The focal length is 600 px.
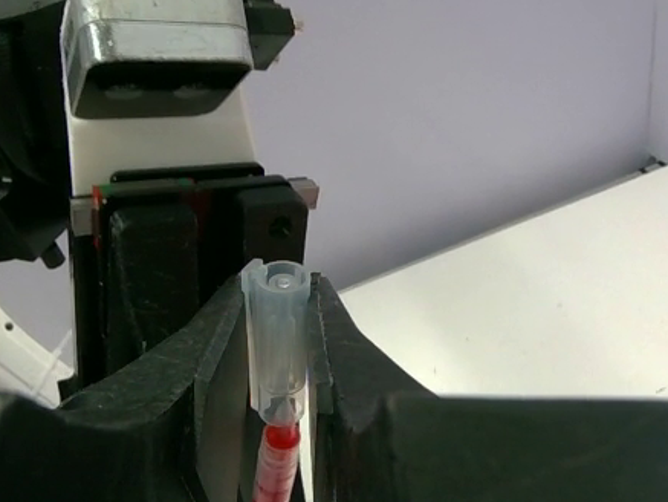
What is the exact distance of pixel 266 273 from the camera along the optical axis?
141 mm

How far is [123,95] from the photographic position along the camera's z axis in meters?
0.158

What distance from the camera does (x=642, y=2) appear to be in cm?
76.3

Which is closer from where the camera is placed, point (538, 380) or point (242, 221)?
point (242, 221)

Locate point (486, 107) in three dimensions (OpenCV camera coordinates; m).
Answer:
(0.199, -0.188, 0.786)

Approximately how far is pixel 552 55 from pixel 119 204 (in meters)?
0.735

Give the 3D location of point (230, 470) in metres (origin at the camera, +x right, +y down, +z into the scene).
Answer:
(-0.017, 0.036, 0.101)

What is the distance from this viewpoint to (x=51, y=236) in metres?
0.276

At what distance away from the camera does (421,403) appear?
0.114 ft

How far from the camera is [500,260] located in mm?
800

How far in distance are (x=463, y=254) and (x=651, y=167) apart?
12.99 inches

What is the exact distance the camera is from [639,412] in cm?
3.5

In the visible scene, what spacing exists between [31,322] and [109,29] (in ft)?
2.476

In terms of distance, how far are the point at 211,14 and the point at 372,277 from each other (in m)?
0.757

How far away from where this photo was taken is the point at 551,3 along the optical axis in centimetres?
72.9

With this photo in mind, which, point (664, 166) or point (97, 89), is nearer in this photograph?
point (97, 89)

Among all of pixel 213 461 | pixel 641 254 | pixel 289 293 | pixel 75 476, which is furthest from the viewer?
pixel 641 254

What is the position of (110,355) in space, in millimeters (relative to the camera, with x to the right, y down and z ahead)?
(-68, 32, 180)

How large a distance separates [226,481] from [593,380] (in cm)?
61.8

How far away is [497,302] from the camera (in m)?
0.748

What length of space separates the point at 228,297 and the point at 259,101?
1.962 feet

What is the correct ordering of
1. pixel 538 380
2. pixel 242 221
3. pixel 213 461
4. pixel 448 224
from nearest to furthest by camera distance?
pixel 213 461
pixel 242 221
pixel 538 380
pixel 448 224

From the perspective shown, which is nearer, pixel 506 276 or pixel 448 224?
pixel 506 276
